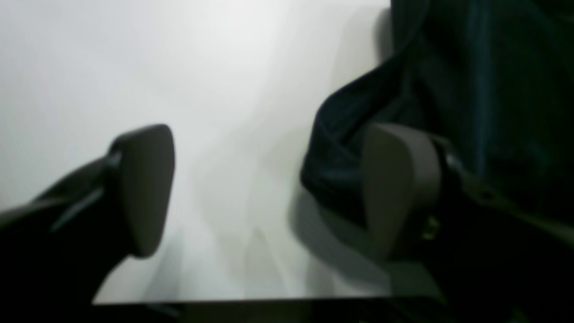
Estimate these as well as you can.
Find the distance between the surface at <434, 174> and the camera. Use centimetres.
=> 7.4 cm
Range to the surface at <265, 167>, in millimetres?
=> 177 mm
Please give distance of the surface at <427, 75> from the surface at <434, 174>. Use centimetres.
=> 10.9 cm
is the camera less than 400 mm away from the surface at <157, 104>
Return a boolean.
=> True
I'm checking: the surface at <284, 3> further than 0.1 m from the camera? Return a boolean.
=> True
